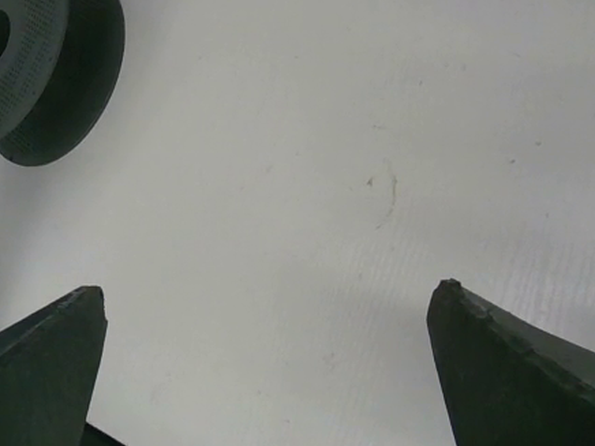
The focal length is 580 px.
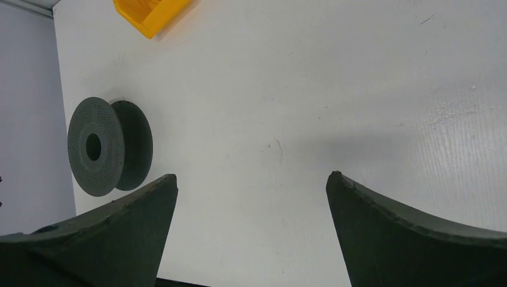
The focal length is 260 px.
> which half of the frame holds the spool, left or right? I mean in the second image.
left
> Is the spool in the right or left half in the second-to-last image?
left
